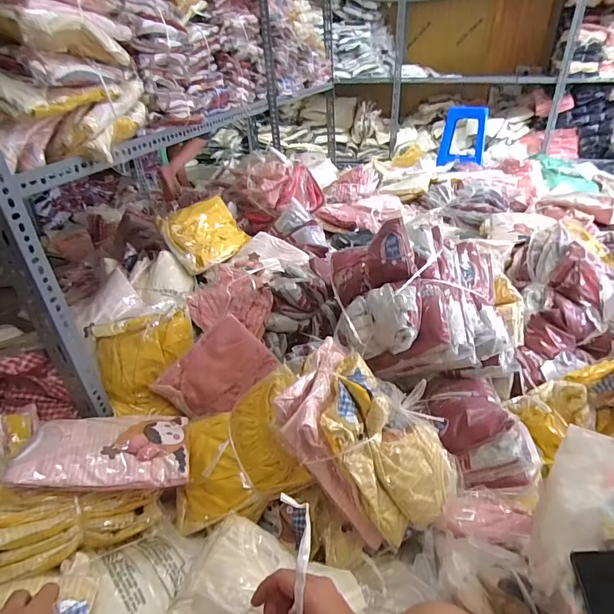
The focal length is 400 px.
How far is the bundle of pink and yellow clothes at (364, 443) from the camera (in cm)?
67.0
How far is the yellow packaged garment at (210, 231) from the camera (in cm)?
123.1
